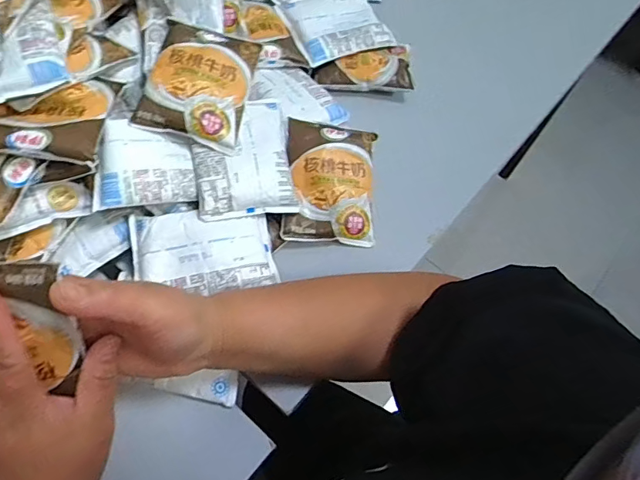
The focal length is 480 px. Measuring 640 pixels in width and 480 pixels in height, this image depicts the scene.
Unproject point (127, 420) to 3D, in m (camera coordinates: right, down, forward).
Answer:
(-0.159, 0.149, 0.393)

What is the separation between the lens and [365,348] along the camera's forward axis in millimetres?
380

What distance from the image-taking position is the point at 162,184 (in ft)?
1.434

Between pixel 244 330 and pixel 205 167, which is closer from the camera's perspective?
pixel 244 330

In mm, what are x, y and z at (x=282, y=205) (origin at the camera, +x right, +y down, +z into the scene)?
(-37, -34, 465)

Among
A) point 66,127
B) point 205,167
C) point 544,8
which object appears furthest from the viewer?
point 544,8

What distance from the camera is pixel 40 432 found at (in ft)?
0.989

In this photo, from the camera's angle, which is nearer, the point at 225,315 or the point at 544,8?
the point at 225,315

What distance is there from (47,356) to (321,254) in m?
0.263

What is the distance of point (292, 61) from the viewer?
544mm

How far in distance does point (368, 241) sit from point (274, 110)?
167mm

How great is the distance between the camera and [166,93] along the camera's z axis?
0.441 meters

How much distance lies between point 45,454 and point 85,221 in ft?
0.716

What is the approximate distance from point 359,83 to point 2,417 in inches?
18.54

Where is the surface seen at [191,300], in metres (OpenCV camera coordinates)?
(-0.090, 0.042, 0.332)

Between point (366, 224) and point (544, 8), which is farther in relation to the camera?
point (544, 8)

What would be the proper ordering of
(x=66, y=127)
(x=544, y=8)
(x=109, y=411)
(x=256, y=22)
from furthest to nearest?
(x=544, y=8) → (x=256, y=22) → (x=66, y=127) → (x=109, y=411)

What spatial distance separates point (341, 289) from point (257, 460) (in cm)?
16.2

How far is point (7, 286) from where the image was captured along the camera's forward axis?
291 millimetres

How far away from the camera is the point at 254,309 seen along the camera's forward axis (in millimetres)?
358

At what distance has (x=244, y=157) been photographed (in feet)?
1.495

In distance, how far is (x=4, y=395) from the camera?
0.296 meters

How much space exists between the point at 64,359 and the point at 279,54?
1.239ft
